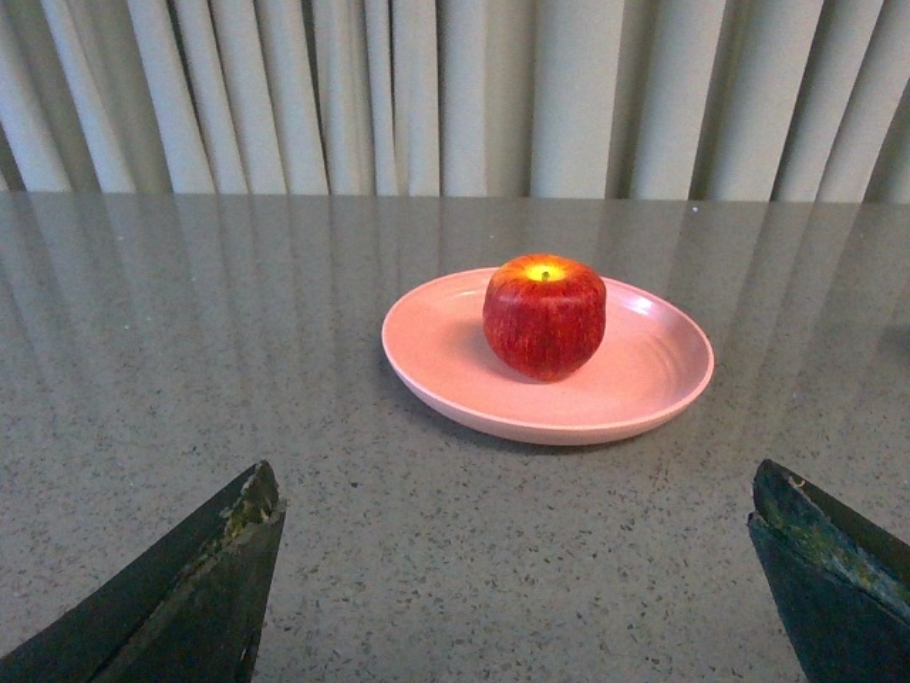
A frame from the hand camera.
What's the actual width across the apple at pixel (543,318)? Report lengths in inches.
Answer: 2.8
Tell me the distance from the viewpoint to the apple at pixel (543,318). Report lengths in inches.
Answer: 12.0
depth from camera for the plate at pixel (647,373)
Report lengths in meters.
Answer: 0.343
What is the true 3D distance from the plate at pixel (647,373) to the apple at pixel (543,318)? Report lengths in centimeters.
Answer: 8.6
